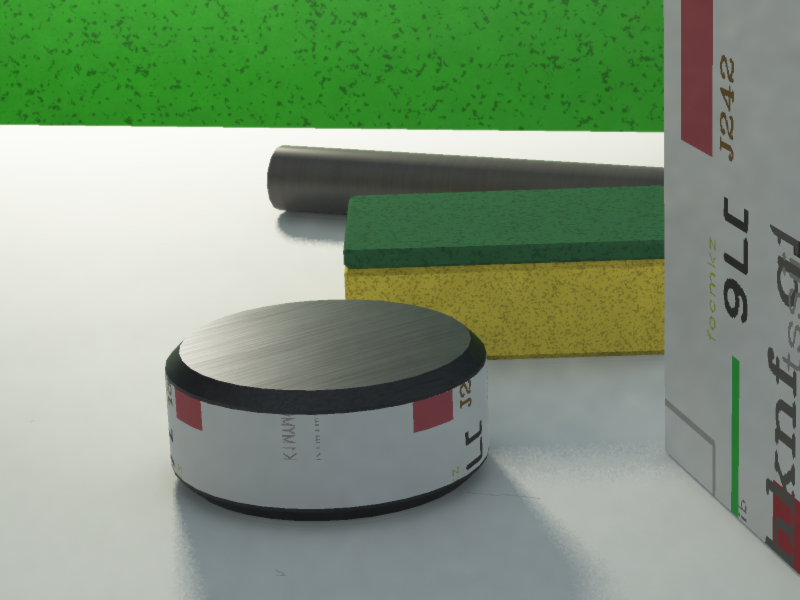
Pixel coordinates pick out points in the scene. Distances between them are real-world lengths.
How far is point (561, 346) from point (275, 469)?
5.79 inches

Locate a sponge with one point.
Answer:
[520,265]

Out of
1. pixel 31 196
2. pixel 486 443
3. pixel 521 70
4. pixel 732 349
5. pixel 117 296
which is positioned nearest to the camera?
pixel 732 349

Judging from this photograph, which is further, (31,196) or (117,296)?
(31,196)

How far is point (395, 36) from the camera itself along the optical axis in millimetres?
1262

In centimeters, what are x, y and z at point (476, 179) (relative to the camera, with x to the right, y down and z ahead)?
(2.8, -4.4, 82.7)

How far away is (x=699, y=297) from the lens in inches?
22.62

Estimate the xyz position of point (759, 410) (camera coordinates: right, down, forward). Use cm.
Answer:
(8.6, 2.6, 54.4)

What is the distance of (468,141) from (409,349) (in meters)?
0.390

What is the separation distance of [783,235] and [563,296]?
0.170m

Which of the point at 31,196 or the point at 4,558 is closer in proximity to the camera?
the point at 4,558

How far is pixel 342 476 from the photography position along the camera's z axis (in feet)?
1.862

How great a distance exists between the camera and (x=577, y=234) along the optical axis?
0.689m

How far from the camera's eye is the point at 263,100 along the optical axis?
4.229ft

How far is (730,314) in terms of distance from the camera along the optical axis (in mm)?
556

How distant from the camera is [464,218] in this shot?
71.2cm

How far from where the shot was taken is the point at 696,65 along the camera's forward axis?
559 mm

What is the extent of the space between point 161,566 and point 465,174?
0.309 meters
